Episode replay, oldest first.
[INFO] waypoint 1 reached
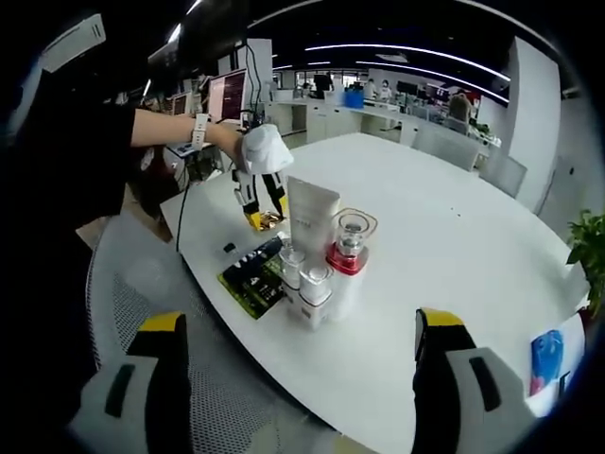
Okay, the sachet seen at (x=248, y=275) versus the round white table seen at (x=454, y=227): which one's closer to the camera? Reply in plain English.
In the depth comparison of the sachet seen at (x=248, y=275) and the round white table seen at (x=454, y=227), the closer one is the sachet.
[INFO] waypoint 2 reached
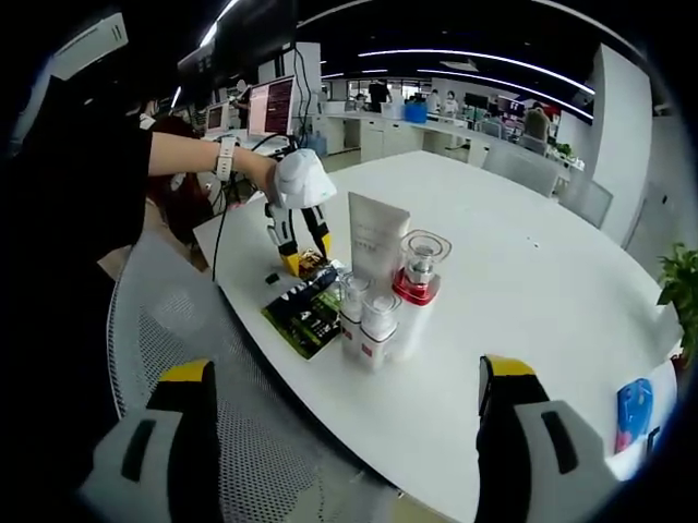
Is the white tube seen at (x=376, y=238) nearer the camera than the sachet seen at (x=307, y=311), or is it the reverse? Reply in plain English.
Out of the white tube seen at (x=376, y=238) and the sachet seen at (x=307, y=311), closest to the camera is the white tube.
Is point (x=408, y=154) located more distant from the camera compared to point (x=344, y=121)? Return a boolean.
False
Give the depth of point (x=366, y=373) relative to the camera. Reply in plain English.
In this image, the depth of point (x=366, y=373) is roughly 25.0 cm.
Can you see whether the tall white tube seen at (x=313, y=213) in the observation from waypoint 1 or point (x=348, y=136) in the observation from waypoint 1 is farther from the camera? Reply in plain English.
Of the pair the tall white tube seen at (x=313, y=213) in the observation from waypoint 1 and point (x=348, y=136) in the observation from waypoint 1, the one farther out is point (x=348, y=136) in the observation from waypoint 1.
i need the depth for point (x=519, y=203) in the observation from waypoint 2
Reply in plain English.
Looking through the camera, point (x=519, y=203) in the observation from waypoint 2 is about 64.0 cm away.
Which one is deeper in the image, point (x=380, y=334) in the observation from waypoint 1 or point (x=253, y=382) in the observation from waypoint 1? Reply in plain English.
Between point (x=253, y=382) in the observation from waypoint 1 and point (x=380, y=334) in the observation from waypoint 1, the greater distance from the camera belongs to point (x=380, y=334) in the observation from waypoint 1.
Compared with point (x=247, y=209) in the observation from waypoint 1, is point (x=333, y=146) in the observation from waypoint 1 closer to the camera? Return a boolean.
False
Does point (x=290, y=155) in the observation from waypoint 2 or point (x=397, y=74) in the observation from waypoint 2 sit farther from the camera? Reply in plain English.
From the camera's viewpoint, the farther of point (x=290, y=155) in the observation from waypoint 2 and point (x=397, y=74) in the observation from waypoint 2 is point (x=397, y=74) in the observation from waypoint 2.
